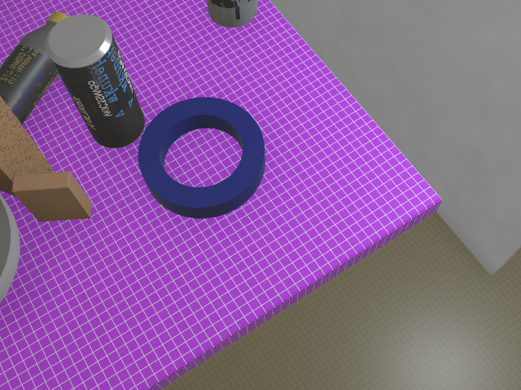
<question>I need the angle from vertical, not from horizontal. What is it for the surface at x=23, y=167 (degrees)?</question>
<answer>0°</answer>
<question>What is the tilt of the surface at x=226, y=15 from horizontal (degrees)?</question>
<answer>90°</answer>
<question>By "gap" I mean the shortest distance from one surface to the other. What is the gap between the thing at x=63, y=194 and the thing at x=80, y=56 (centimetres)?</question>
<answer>5.7 centimetres</answer>
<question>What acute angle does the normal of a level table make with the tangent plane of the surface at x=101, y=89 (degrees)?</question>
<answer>0°</answer>
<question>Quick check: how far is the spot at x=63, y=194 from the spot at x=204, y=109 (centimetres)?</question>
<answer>15.3 centimetres</answer>
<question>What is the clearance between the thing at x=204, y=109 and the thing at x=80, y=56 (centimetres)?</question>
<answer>1.1 centimetres</answer>
